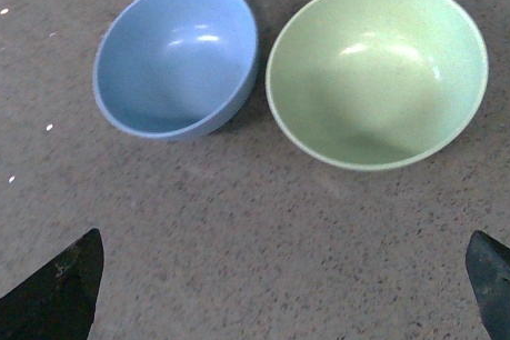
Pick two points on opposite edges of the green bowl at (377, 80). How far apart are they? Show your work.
Physical size ≈ 13.1 cm
Edge pixels: (267, 75), (487, 75)
Size in the image = 487 - 267 = 220 px
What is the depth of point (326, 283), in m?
0.296
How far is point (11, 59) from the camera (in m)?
0.462
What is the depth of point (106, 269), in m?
0.351
